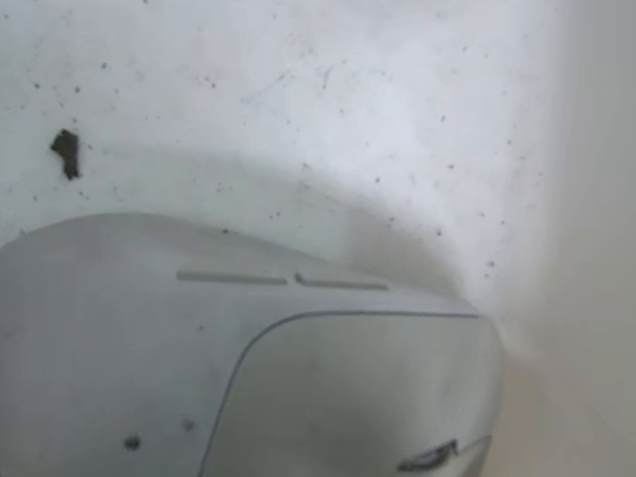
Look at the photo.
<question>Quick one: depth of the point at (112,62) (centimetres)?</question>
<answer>about 10.1 cm</answer>
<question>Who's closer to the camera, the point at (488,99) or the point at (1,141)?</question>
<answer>the point at (1,141)</answer>
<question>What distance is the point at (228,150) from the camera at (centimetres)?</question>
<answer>about 11.0 cm</answer>
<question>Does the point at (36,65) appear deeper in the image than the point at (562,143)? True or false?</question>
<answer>false</answer>
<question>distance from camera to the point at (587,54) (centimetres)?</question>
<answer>about 11.7 cm</answer>
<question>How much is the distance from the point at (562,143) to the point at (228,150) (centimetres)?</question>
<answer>about 6.5 cm</answer>
